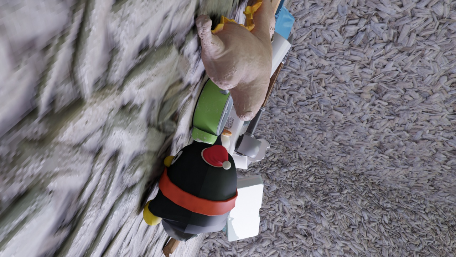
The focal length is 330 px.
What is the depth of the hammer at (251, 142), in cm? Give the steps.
Edge pixels: (278, 33), (248, 158)
Physical size across the view ≈ 30.7 cm
Size in the image = sqrt((278 - 248)^2 + (158 - 33)^2) = 129 px
Distance = focal length * physical size / size in the image = 330 * 30.7 / 129 = 78.5 cm
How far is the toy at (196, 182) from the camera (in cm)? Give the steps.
Edge pixels: (144, 207), (234, 207)
Physical size across the view ≈ 10.8 cm
Size in the image = 234 - 144 = 90 px
Distance = focal length * physical size / size in the image = 330 * 10.8 / 90 = 39.6 cm
